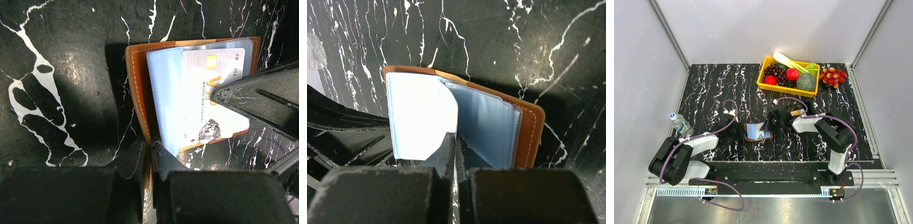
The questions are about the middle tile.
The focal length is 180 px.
In this image, the depth of the spot at (480, 195) is roughly 0.032 m.
The distance between the lens and the spot at (322, 28) is 0.338 m.
Measured from the camera, the closer of the spot at (556, 140) and the spot at (365, 108) is the spot at (556, 140).
